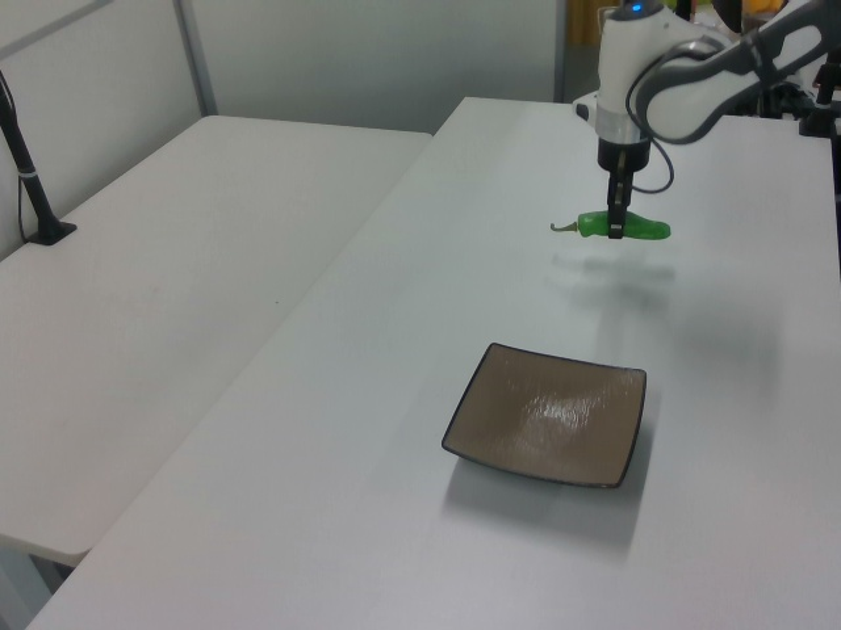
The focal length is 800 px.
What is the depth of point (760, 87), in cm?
93.0
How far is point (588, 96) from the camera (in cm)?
118.4
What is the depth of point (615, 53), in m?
1.053
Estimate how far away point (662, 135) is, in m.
1.004
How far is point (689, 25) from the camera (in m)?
1.036
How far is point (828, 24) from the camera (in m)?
0.867
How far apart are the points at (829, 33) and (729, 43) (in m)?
0.177
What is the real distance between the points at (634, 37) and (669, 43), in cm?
4.9
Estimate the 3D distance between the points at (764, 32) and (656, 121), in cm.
15.3
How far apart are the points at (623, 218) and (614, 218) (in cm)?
1.8
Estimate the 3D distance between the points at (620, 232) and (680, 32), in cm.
33.2
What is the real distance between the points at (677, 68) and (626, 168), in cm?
21.1
